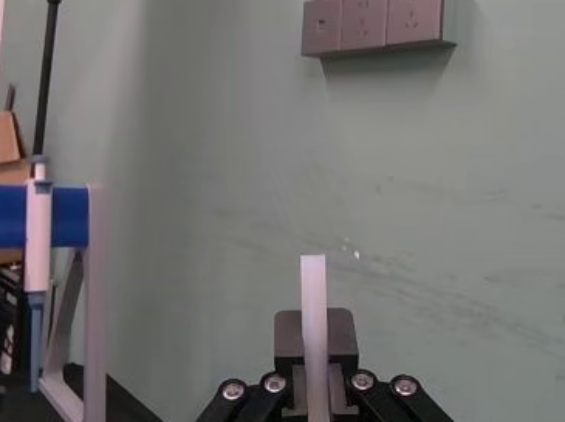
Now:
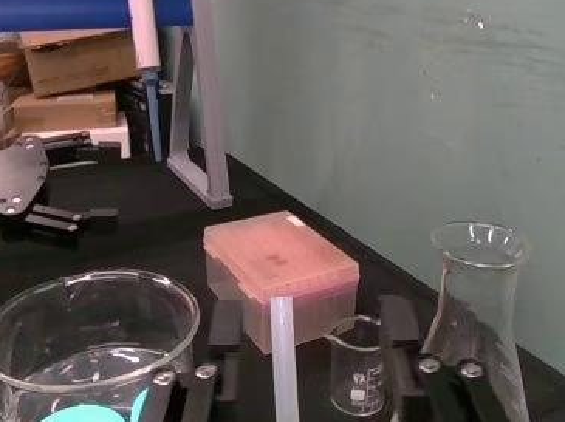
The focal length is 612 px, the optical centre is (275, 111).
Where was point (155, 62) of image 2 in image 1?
[45, 285]
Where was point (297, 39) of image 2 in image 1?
[184, 244]
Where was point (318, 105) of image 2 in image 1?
[199, 314]
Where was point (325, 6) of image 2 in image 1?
[213, 217]
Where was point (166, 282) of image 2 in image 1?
out of view
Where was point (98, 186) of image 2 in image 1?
out of view
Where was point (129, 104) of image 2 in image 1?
out of view
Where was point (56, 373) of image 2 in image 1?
out of view
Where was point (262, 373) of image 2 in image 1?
out of view
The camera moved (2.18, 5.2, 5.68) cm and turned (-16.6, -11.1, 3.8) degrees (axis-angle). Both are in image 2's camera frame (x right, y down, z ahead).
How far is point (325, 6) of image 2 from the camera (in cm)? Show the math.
In image 1: (213, 217)
Lens distortion: small
Without the rotation = (213, 217) rotated by (16.6, 11.1, -3.8) degrees = (334, 38)
Disparity in y = 38 - 6 = 32 px
Pixels from centre = 38 - 111 = -73 px
Depth = (focal length · move down - pixels from centre · move ahead) / disparity = (612 · 5.2 - (-73) · 5.68) / 32 = (3182.4 - (-414.64)) / 32 = 3597.04 / 32 = 112.4 cm
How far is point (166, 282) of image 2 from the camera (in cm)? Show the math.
In image 1: out of view, so can't triangulate
Depth by eye ≈ 30.9 cm
